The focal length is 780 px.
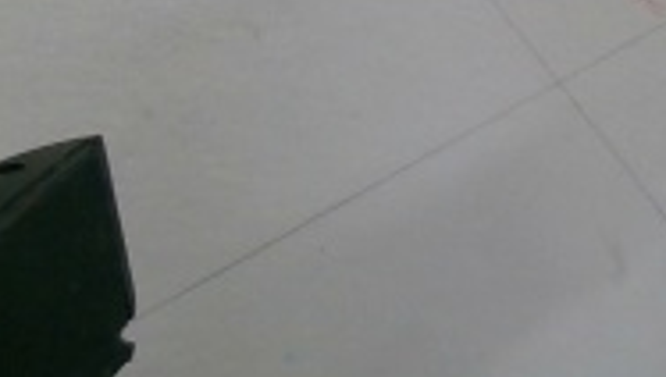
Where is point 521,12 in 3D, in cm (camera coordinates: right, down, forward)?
(5.2, -4.8, 21.1)

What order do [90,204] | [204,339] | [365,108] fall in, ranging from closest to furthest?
[90,204] → [204,339] → [365,108]

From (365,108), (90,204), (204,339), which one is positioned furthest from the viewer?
(365,108)

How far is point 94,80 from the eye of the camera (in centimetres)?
19.4

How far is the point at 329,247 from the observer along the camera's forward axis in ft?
0.589

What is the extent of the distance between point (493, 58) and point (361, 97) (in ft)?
0.123

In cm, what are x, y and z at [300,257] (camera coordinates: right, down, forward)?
(-0.7, 1.6, 17.8)

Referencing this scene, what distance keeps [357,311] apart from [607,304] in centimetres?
6.0

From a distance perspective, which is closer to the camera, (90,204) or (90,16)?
(90,204)

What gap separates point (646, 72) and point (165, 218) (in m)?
0.131

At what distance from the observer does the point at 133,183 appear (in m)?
0.184

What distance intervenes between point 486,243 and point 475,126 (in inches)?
1.26

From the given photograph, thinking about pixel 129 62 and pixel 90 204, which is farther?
pixel 129 62

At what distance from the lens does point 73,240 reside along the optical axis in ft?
0.269

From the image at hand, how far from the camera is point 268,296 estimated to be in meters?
0.174

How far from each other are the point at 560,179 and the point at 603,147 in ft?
0.053

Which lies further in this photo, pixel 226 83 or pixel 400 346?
pixel 226 83

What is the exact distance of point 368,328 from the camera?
172mm

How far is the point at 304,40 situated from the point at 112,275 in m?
0.124

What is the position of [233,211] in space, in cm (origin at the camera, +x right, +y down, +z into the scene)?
(-2.2, 0.6, 18.2)

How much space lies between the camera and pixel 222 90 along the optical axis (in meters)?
0.195

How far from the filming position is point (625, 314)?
0.576 feet

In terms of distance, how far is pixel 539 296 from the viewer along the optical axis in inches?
6.94
